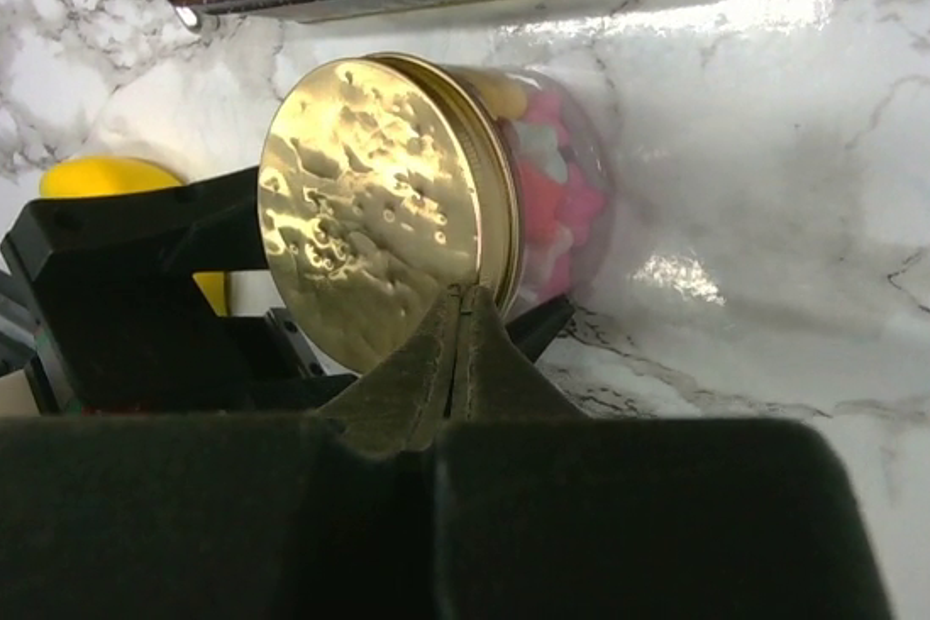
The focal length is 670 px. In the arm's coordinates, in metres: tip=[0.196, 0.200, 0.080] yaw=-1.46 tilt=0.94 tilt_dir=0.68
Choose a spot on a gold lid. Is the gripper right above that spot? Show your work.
Gold lid: pixel (388, 197)
Where the gripper would land: (583, 265)
Error right in the image ≈ -0.025 m
Error up in the image ≈ 0.023 m
Image right, in the arm's axes = (cos(yaw), sin(yaw)) = (cos(-1.46), sin(-1.46)) = (0.111, -0.994)
Image up, in the arm's axes = (-sin(yaw), cos(yaw)) = (0.994, 0.111)
Move = error right × image right + error up × image up = -0.025 × (0.111, -0.994) + 0.023 × (0.994, 0.111) = (0.020, 0.027) m
Goal = tip + move = (0.196, 0.200) + (0.020, 0.027) = (0.216, 0.227) m
Length of the move = √(0.020² + 0.027²) = 0.034 m
Lined up (within 0.02 m)? 0.034 ≥ 0.02, so no
